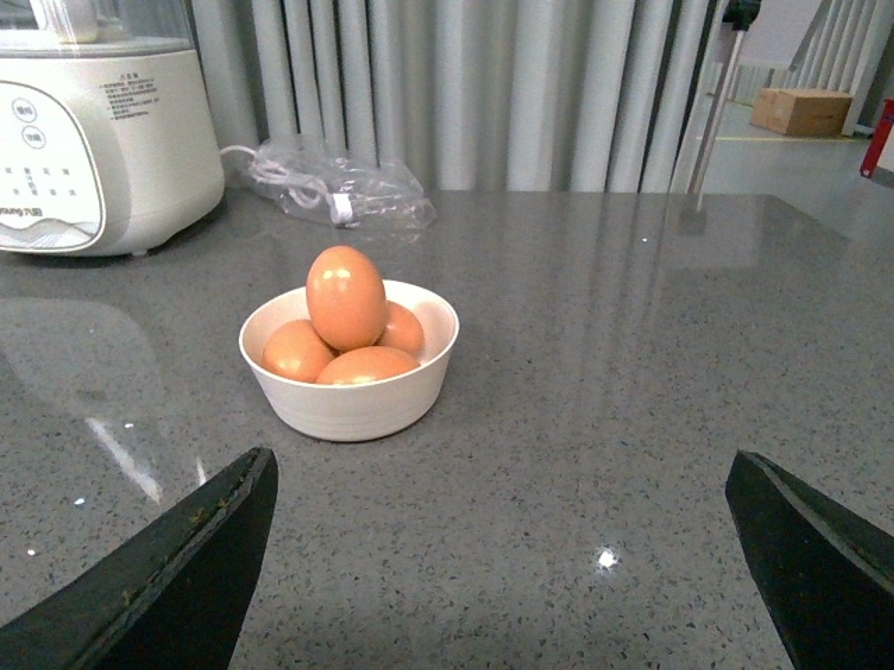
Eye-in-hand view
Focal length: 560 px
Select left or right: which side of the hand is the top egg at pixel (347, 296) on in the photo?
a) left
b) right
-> a
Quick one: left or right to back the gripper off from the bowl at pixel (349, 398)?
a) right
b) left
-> a
